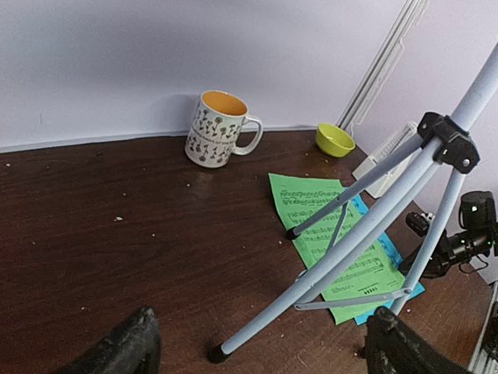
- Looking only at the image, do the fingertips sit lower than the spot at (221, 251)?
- Yes.
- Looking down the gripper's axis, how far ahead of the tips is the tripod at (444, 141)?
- In the gripper's forward direction, the gap from the tips to the tripod at (444, 141) measures 116 millimeters.
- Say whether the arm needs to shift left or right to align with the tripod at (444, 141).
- With respect to the fingers, the tripod at (444, 141) is located on the right.
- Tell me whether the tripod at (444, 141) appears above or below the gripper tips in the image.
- The tripod at (444, 141) appears above the gripper tips in the image.
